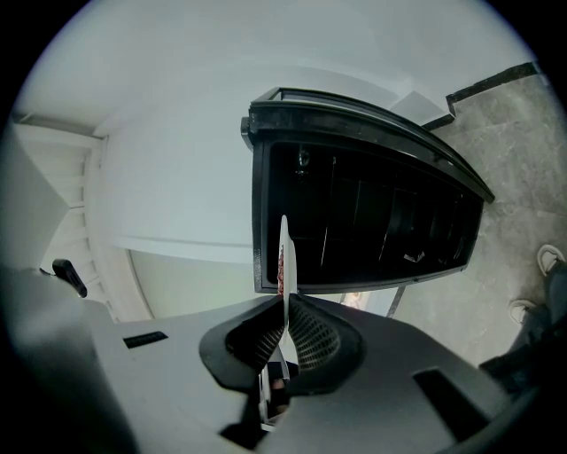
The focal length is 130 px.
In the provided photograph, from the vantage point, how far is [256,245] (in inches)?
12.62

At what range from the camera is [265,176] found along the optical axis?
0.933 feet

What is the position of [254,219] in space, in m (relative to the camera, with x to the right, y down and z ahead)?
(-0.070, -0.015, 0.306)

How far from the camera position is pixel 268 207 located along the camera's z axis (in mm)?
319

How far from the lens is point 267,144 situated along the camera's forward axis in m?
0.265

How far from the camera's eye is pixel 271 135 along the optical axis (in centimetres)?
25.3

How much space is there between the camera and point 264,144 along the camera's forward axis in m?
0.264

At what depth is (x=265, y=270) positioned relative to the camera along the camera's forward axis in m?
0.332

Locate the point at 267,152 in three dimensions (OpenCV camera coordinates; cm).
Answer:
(-3.7, -16.1, 27.0)

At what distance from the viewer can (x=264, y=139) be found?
26.0 cm

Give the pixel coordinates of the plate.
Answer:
[284, 256]
